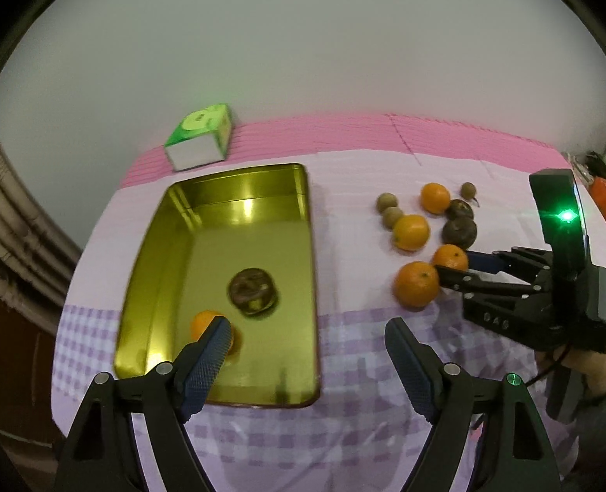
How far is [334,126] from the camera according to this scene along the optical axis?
39.4 cm

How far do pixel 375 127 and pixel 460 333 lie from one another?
0.362m

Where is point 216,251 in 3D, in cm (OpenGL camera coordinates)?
(-9.6, -0.6, -25.3)

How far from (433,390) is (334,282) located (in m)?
0.164

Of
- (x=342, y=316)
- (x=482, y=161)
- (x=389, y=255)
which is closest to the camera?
(x=342, y=316)

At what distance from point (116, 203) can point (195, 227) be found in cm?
23.5

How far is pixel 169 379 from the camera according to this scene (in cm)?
6.3

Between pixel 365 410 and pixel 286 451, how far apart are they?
0.072 meters

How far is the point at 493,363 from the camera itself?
152mm

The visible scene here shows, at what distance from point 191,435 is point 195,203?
0.889ft

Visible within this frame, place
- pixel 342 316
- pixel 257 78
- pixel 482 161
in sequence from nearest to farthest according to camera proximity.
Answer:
pixel 342 316 → pixel 482 161 → pixel 257 78

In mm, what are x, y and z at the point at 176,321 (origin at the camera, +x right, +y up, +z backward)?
(-127, -74, -208)

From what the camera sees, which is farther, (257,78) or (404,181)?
(257,78)

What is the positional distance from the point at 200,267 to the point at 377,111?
0.430 metres

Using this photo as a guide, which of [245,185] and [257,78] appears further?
[257,78]

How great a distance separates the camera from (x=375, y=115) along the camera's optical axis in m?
0.411

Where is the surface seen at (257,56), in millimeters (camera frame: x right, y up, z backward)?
(-82, 338, -322)

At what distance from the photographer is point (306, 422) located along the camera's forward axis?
0.494 ft

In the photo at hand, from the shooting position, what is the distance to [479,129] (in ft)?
1.282

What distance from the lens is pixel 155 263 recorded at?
0.228m

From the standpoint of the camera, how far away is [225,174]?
26.3 centimetres

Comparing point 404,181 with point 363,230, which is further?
point 404,181

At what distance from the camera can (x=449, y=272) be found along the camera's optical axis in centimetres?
18.0
